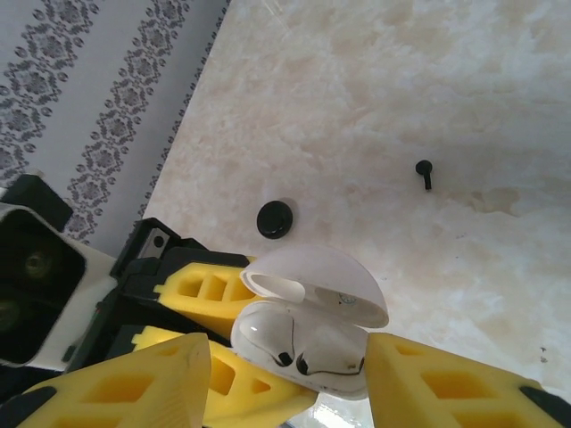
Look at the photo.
I'm wondering how far the table at pixel column 376, row 79 is from the case at pixel column 308, row 343.
(A) 0.407 m
(B) 0.102 m
(C) 0.161 m
(D) 0.256 m
A
I'm wondering how far the spot at column 390, row 355 is from the spot at column 482, row 26.
(A) 1.462 m
(B) 0.798 m
(C) 0.435 m
(D) 0.238 m
C
I'm wondering how far the spot at column 162, row 287 is from the spot at column 526, row 144.
(A) 0.757 m
(B) 0.345 m
B
I'm wondering how far the spot at column 496, row 40 is from the spot at column 315, row 267.
(A) 1.266 m
(B) 0.398 m
(C) 0.586 m
(D) 0.861 m
B
Given the case at pixel column 308, row 343 and the table at pixel column 376, row 79, return the one farther from the camera.
(A) the table
(B) the case
A
Tell me the distance from the camera to the spot at column 162, row 287.
(A) 0.469 m
(B) 0.142 m
(C) 0.851 m
(D) 0.259 m
B
Depth reading at the spot at column 390, row 355?
(A) 0.048 m
(B) 0.076 m
(C) 0.119 m
B
I want to know how far the spot at column 482, row 26 is from the camera.
(A) 0.228 m
(B) 0.641 m
(C) 0.382 m
C
